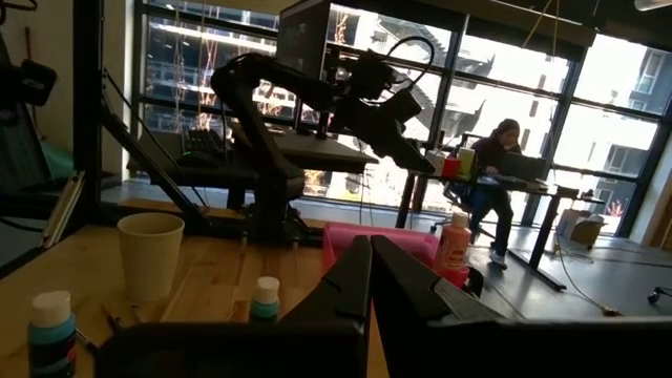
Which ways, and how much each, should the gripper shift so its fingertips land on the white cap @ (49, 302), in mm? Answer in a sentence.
Relative to the jaws and in their own frame, the white cap @ (49, 302) is 270 mm to the left, 144 mm down and 149 mm forward.
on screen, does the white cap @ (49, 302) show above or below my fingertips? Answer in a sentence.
In the camera image, the white cap @ (49, 302) is below the fingertips.
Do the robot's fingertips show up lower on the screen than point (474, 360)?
No.
